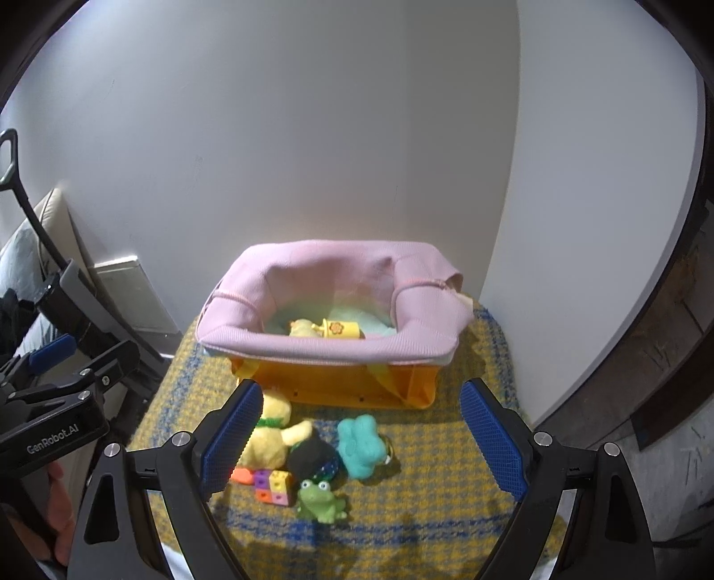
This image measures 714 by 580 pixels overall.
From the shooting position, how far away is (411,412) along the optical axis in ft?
1.112

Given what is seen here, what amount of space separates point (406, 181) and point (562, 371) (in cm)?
37.5

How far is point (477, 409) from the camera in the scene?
0.091 meters

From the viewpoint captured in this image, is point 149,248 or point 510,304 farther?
point 149,248

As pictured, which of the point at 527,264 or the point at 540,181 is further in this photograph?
the point at 527,264

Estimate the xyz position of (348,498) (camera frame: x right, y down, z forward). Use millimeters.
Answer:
(-15, 224, 263)

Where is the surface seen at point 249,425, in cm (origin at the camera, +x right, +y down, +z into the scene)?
(-4.2, 4.5, 9.0)

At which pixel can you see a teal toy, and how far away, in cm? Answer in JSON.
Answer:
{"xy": [359, 439], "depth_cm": 26.6}

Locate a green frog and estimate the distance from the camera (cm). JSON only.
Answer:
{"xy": [318, 495], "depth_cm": 22.3}

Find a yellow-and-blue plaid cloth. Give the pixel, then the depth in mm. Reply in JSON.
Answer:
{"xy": [438, 450], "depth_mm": 298}

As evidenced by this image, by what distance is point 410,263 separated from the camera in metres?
0.337

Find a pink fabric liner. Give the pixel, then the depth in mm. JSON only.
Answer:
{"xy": [330, 347], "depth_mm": 257}

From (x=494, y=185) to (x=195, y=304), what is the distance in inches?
30.41

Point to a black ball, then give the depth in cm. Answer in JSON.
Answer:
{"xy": [311, 456], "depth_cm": 25.7}

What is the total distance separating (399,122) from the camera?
35.6 cm

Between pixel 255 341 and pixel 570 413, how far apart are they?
1.025 metres

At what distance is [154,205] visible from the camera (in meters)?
0.457

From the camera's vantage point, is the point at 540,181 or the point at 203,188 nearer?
the point at 540,181

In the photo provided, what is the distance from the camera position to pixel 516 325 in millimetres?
406

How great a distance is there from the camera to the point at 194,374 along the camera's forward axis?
1.267 feet

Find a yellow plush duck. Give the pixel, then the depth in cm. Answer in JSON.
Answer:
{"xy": [268, 439], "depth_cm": 27.4}

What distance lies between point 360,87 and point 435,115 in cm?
12.4

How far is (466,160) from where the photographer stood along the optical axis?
0.388m
